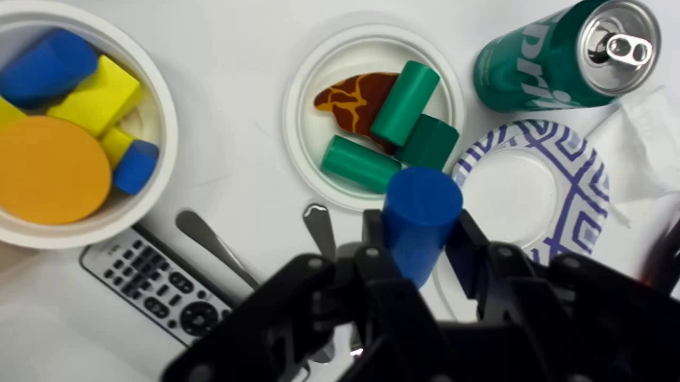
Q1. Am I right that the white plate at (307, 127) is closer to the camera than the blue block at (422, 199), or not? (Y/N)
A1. N

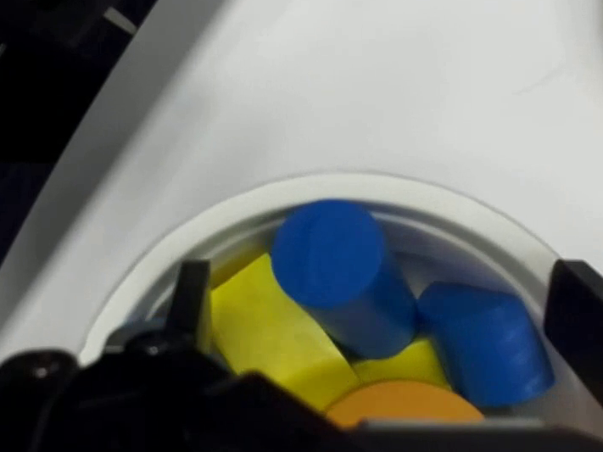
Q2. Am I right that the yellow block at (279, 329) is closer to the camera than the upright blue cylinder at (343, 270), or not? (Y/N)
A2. N

